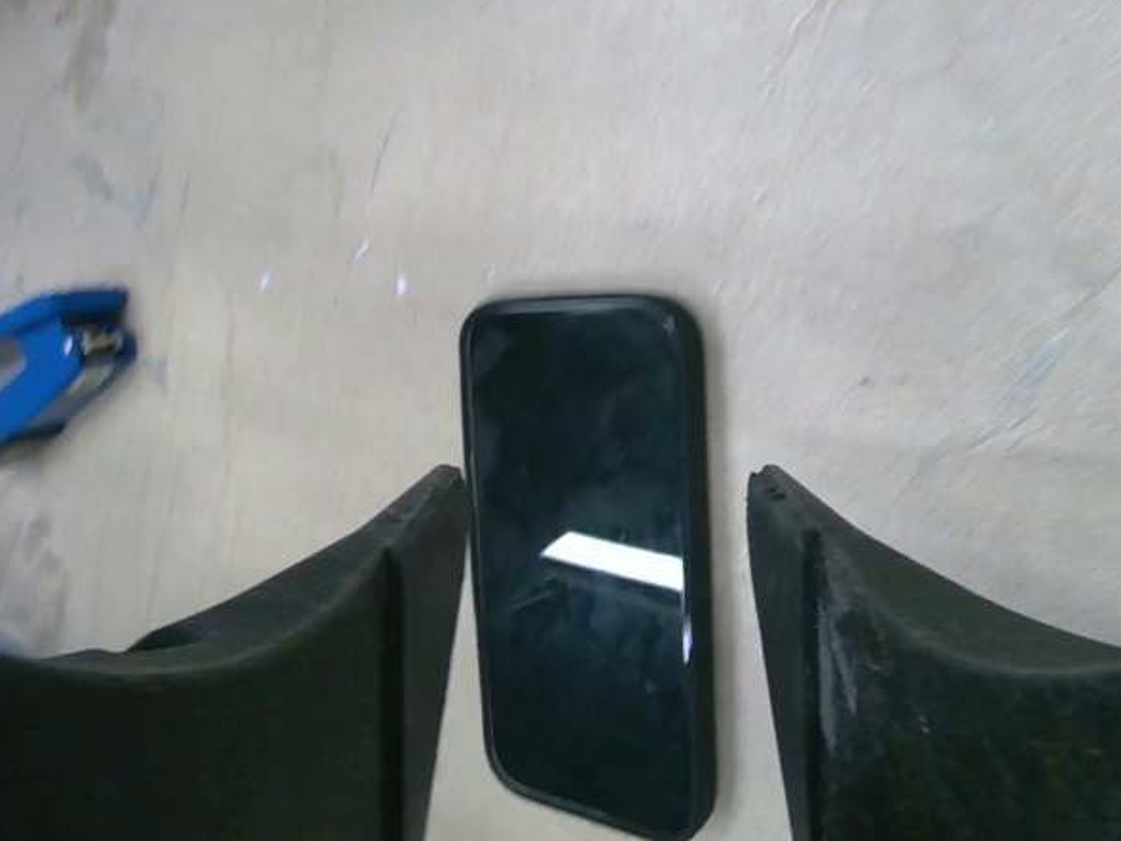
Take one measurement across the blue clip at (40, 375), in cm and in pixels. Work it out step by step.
Actual size ≈ 5.7 cm
Opposite edges: (8, 310), (64, 422)
Size in the image = √((64 − 8)² + (422 − 310)²) = 125 px
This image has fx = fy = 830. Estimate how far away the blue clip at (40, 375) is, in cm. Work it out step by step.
Distance = focal length × actual size ÷ size in the image = 830 × 5.7 ÷ 125 = 37.8 cm
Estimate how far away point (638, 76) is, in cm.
21.5
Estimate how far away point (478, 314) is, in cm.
23.9
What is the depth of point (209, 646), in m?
0.071
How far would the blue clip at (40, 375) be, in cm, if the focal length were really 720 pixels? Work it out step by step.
Distance = focal length × actual size ÷ size in the image = 720 × 5.7 ÷ 125 = 32.8 cm
